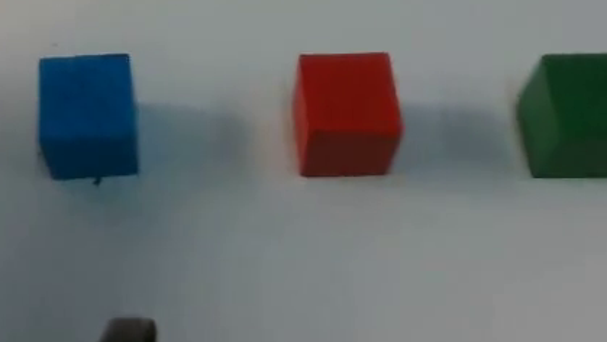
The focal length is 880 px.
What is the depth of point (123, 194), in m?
0.485
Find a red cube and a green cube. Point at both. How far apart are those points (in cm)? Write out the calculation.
Red cube: pixel (349, 113), depth ~ 45.0 cm
Green cube: pixel (583, 113), depth ~ 44.6 cm
Offset in the image plane ~ 11.5 cm
Depth offset = 45.0 - 44.6 = 0.4 cm
Straight-line distance = sqrt(offset in the image plane**2 + depth offset**2) = sqrt(11.5**2 + 0.4**2) = 11.5 cm
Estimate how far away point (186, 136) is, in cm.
50.4
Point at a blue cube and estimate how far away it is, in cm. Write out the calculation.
Position in the image: (87, 116)
Opposite edges: (83, 55), (90, 178)
Apparent span = sqrt((90 - 83)**2 + (178 - 55)**2) = 123 px
Physical span ~ 6.8 cm
Distance from the camera = focal length * physical span / apparent span = 880 * 6.8 / 123 = 48.7 cm
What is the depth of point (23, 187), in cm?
48.9
